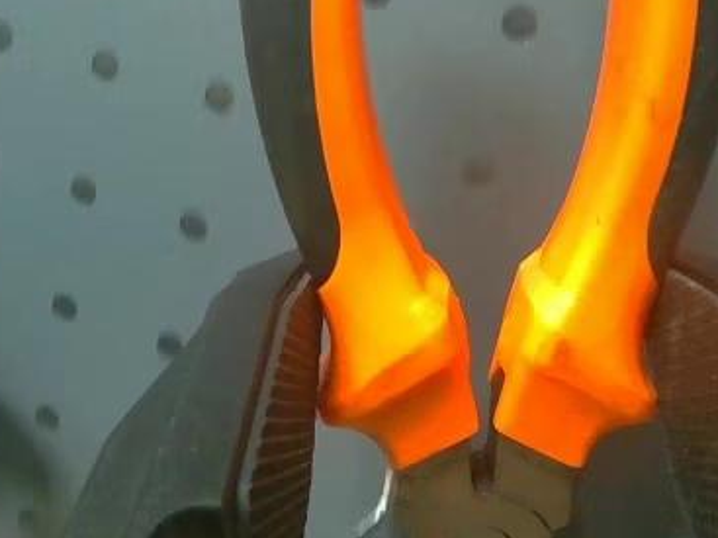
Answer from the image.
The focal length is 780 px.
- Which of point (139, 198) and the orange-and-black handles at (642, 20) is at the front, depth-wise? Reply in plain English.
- Of the orange-and-black handles at (642, 20) and point (139, 198), the one nearer the lens is the orange-and-black handles at (642, 20).
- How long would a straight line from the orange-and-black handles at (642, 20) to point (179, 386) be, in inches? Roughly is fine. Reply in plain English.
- distance from the orange-and-black handles at (642, 20) to point (179, 386) is roughly 2 in
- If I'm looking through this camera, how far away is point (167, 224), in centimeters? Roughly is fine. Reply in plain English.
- Looking through the camera, point (167, 224) is about 15 cm away.
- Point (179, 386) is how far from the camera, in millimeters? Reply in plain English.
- From the viewpoint of this photo, point (179, 386) is 73 mm away.
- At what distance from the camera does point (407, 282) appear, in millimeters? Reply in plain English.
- Seen from the camera, point (407, 282) lies at a depth of 85 mm.
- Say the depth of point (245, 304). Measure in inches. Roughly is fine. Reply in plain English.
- From the lens, point (245, 304) is about 3 in away.
